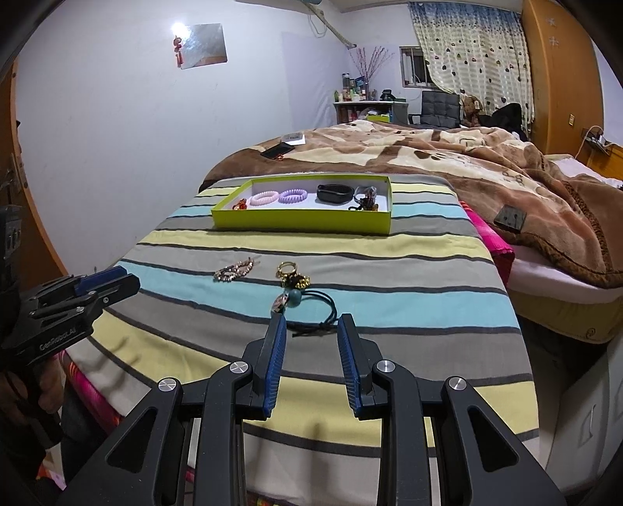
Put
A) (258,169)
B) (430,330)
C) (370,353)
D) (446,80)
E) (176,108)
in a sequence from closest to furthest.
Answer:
(370,353) → (430,330) → (258,169) → (176,108) → (446,80)

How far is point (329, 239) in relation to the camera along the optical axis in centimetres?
30.6

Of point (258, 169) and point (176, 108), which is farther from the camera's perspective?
point (176, 108)

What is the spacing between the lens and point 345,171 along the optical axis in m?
0.691

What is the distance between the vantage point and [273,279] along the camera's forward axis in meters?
0.259

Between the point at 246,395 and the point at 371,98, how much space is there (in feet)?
10.001

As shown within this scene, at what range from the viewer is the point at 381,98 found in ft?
6.990

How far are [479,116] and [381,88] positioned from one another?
47.48 inches

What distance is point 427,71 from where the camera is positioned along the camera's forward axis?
1.758 m

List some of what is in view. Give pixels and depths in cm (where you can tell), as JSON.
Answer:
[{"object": "round charm", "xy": [294, 297], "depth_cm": 22.6}, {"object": "gold ring", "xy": [287, 268]}, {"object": "lime-green box", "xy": [300, 224], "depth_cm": 32.8}]

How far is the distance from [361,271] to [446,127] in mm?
2462

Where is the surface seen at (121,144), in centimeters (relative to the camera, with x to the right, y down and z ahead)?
(-117.2, -72.3, 100.6)

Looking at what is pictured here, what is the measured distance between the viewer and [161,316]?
0.226 m

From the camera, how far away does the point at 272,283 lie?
0.255 metres

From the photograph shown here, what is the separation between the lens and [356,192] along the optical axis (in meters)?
0.405

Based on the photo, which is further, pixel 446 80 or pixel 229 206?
pixel 446 80

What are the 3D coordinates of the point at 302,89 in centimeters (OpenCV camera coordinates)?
(-7.2, -169.0, 191.3)

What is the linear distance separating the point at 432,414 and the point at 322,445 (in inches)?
3.64
